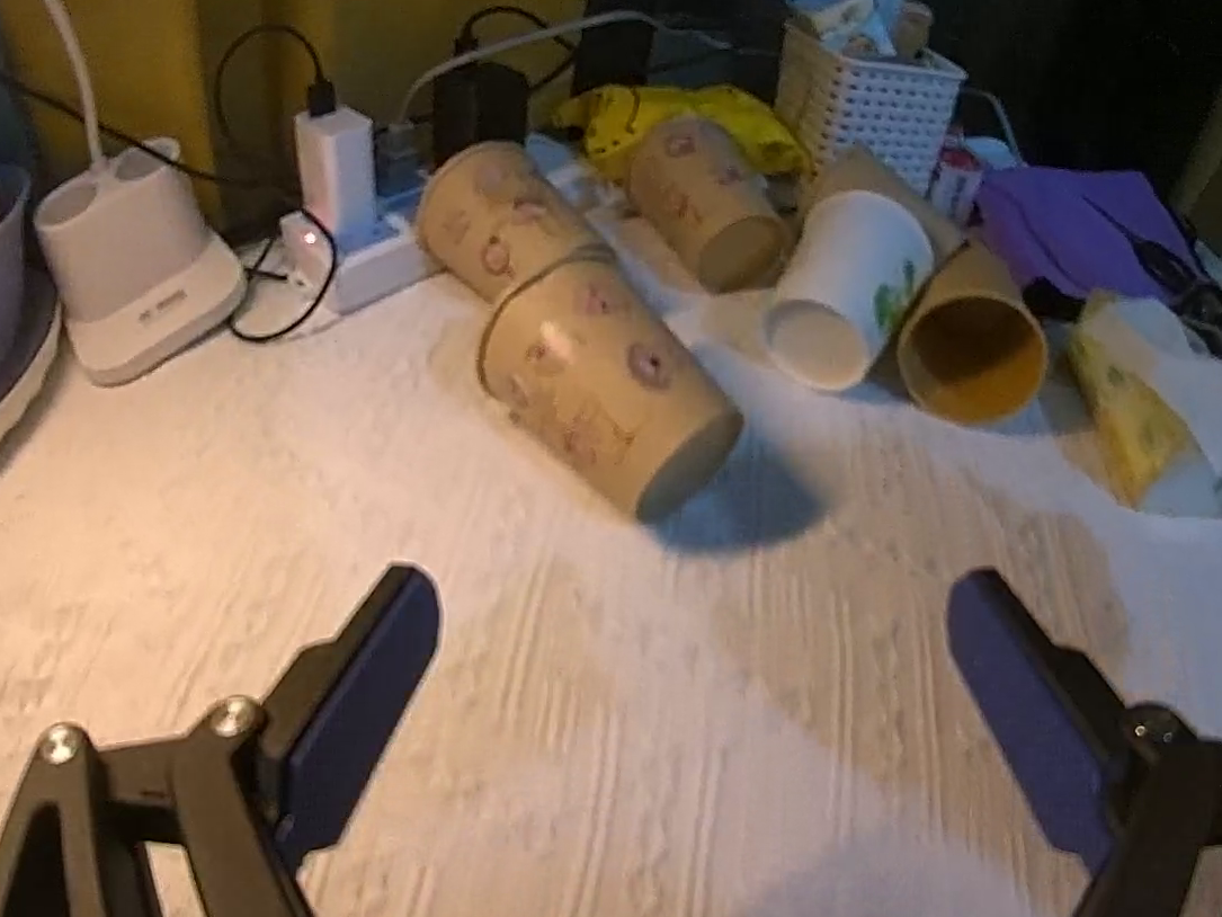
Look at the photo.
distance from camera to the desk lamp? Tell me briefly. It's 0.258m away.
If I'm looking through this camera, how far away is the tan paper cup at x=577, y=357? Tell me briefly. Somewhere near 0.230m.
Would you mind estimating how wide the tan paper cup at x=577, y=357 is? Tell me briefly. Somewhere near 0.060m.
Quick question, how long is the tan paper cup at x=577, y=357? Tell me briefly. It measures roughly 0.095m.
